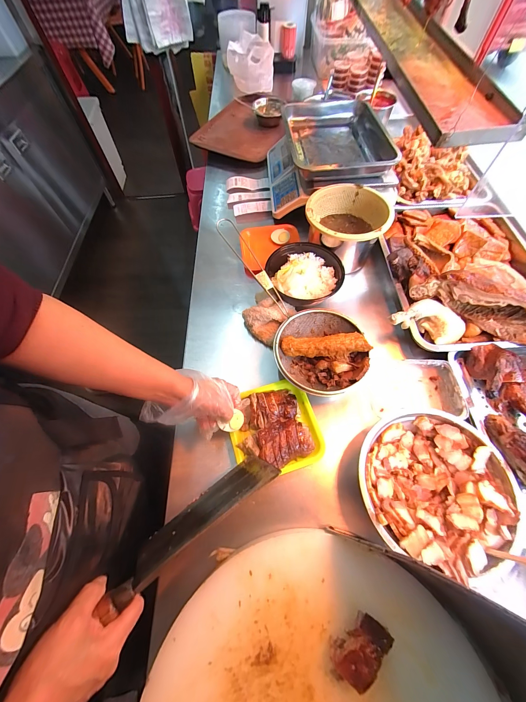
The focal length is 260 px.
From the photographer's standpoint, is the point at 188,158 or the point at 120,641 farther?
the point at 188,158

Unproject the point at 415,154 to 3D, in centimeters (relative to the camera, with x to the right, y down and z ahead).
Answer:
(43.0, -55.2, 73.8)

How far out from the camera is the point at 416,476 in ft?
1.369

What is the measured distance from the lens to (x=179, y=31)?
50.82 inches

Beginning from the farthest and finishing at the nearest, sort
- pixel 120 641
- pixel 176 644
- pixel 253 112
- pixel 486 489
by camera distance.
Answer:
pixel 253 112, pixel 486 489, pixel 176 644, pixel 120 641

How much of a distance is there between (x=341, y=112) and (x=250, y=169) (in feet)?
1.039

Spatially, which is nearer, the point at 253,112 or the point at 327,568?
the point at 327,568

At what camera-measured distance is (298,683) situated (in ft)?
0.999

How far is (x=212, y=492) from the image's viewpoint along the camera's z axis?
38.1 centimetres

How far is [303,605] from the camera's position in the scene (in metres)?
0.333

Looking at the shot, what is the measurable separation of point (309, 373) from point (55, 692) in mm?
454

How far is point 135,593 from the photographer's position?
27.0cm

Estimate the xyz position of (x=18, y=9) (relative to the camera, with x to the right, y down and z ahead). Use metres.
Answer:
(-1.237, -1.730, 1.327)

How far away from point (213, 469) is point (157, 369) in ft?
0.948

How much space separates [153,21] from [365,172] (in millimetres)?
1486

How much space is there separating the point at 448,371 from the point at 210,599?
0.523m

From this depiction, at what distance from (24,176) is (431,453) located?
274.8 centimetres

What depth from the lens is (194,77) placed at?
1.500 metres

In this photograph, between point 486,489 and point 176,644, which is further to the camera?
point 486,489

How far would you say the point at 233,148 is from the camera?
0.900 meters

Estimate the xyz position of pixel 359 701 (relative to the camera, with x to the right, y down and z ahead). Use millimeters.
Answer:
(108, 393, 294)

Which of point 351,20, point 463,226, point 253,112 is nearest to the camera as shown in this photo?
point 463,226

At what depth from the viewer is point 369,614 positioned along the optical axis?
0.322 m
